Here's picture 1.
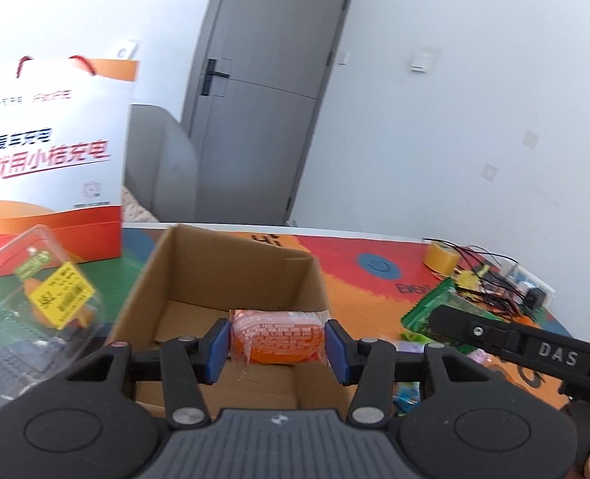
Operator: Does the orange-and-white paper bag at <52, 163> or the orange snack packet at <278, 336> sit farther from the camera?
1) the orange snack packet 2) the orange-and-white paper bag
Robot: 2) the orange-and-white paper bag
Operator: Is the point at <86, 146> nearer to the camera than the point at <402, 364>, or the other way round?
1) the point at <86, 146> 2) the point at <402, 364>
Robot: 2) the point at <402, 364>
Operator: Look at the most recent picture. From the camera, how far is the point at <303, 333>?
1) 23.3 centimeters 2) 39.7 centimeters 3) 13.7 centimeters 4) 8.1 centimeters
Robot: 3) 13.7 centimeters
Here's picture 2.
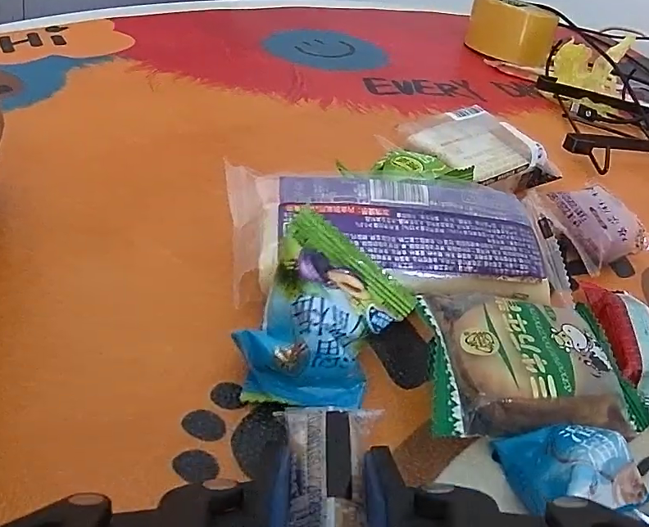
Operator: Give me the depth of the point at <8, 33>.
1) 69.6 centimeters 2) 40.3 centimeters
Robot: 2) 40.3 centimeters
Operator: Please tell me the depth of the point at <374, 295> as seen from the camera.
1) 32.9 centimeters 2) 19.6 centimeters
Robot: 2) 19.6 centimeters
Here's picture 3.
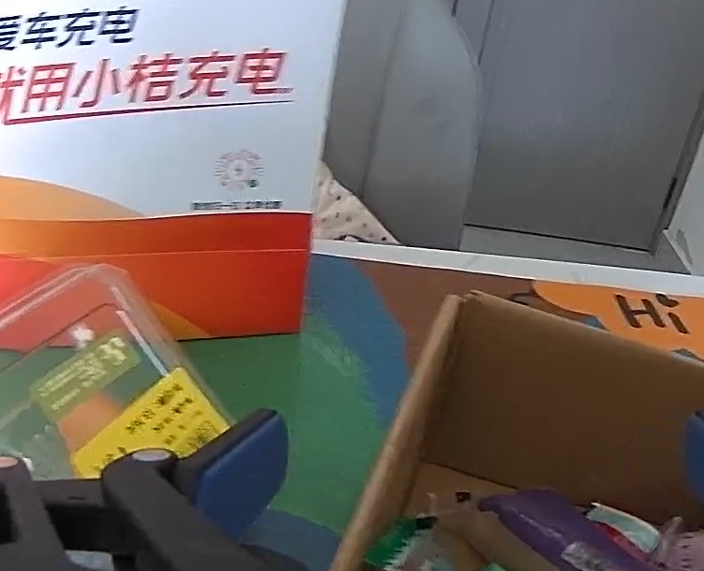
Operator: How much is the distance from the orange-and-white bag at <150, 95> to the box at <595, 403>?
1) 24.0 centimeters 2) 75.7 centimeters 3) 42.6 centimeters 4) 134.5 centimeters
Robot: 1) 24.0 centimeters
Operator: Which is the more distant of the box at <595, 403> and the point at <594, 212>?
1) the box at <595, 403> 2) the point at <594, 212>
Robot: 2) the point at <594, 212>
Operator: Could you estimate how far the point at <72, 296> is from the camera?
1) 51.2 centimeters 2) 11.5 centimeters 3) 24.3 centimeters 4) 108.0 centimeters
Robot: 3) 24.3 centimeters
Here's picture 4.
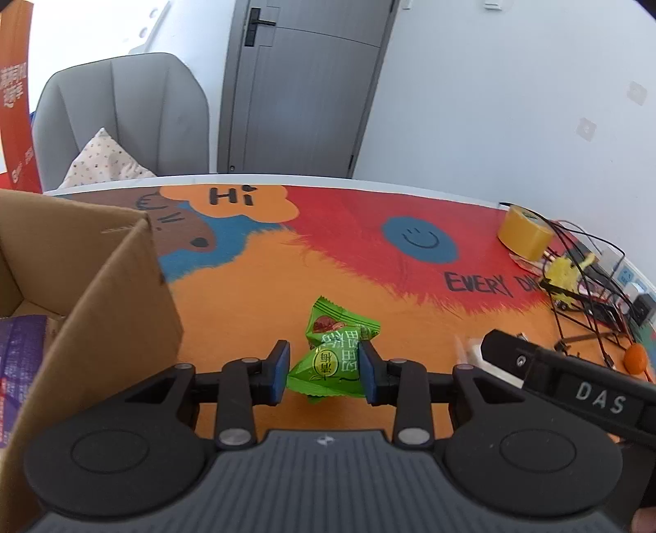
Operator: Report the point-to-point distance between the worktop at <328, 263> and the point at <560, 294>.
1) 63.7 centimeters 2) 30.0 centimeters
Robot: 2) 30.0 centimeters
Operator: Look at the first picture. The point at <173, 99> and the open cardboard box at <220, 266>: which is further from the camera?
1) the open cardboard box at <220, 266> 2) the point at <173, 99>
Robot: 2) the point at <173, 99>
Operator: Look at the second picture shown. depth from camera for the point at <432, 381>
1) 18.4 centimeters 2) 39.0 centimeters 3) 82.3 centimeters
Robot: 1) 18.4 centimeters
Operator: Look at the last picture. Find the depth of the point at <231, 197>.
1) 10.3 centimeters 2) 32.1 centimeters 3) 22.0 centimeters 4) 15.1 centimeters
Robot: 2) 32.1 centimeters
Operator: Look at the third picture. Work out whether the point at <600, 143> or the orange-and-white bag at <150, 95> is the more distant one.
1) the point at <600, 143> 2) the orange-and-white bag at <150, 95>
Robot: 1) the point at <600, 143>
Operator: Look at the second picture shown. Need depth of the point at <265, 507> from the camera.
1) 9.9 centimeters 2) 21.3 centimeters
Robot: 1) 9.9 centimeters
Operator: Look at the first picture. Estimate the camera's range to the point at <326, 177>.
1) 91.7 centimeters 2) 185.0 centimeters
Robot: 2) 185.0 centimeters
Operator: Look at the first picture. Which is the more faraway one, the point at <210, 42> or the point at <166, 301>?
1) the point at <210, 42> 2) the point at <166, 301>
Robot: 1) the point at <210, 42>
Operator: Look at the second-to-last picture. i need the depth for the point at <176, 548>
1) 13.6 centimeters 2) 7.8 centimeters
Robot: 2) 7.8 centimeters
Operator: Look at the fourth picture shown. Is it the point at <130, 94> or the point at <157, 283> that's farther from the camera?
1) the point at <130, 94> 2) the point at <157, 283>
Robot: 1) the point at <130, 94>
